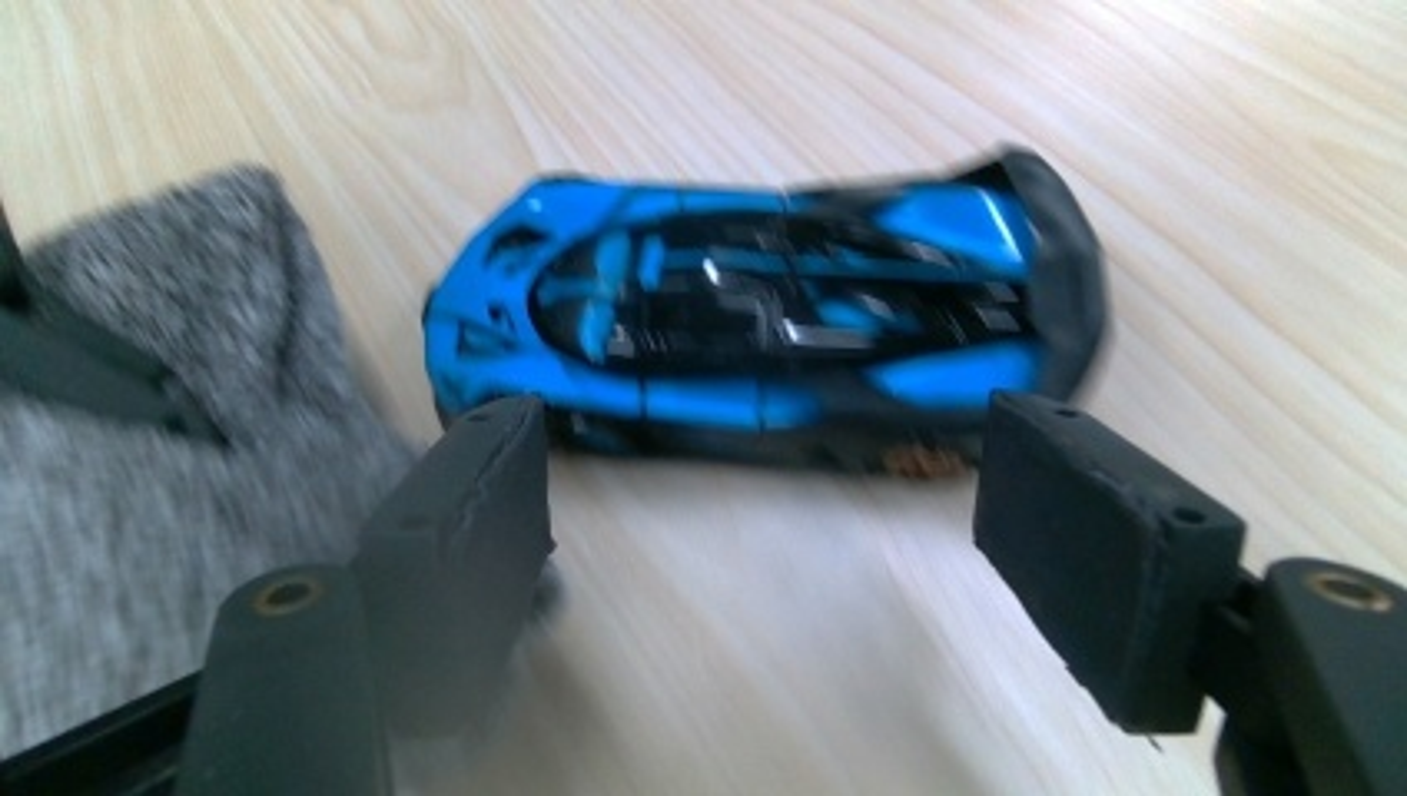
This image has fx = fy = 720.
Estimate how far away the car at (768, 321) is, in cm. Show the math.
Real span ≈ 14.8 cm
Edge pixels: (427, 341), (1106, 302)
Apparent span = √((1106 − 427)² + (341 − 302)²) = 680 px
Depth = focal length × real span / apparent span = 720 × 14.8 / 680 = 15.7 cm
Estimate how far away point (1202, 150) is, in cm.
18.8
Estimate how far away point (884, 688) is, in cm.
14.4
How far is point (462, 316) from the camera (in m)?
0.172
